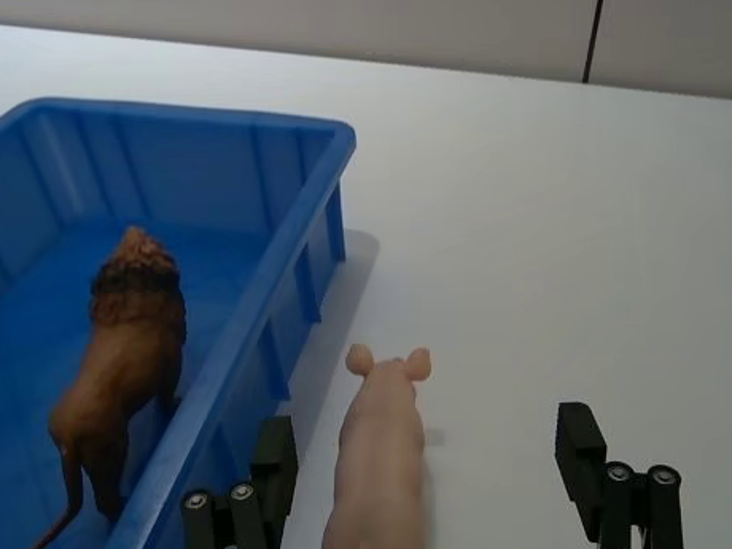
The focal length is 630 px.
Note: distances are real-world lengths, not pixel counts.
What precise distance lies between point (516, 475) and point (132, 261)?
0.165 meters

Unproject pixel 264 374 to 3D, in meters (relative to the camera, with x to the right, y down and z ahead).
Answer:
(-0.038, 0.038, 0.243)

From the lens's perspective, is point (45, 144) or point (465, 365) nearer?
point (465, 365)

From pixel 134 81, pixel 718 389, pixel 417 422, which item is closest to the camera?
pixel 417 422

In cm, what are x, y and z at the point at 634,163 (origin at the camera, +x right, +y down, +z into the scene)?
(17.9, -7.4, 40.4)

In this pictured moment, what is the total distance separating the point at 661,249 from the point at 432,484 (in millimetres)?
195

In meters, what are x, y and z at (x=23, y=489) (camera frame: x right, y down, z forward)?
(-0.129, 0.081, 0.244)

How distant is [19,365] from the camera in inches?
11.37

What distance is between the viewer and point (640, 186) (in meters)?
0.384

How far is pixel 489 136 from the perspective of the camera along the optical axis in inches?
17.17

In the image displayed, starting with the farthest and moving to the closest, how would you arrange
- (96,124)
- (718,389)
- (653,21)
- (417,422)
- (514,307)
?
(653,21) > (96,124) > (514,307) > (718,389) > (417,422)

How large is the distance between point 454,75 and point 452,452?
13.74 inches

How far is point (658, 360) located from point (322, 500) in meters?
0.162

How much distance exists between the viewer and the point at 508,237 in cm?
35.2

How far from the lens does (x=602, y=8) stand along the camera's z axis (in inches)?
18.02

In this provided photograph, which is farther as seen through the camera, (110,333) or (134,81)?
(134,81)

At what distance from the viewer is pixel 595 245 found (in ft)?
1.128

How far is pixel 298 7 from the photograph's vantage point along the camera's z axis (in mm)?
531

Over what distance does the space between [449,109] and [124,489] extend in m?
0.343

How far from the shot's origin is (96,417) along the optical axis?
204 mm

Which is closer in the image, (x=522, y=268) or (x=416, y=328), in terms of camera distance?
(x=416, y=328)

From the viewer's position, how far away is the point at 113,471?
213mm

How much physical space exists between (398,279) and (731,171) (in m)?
0.240
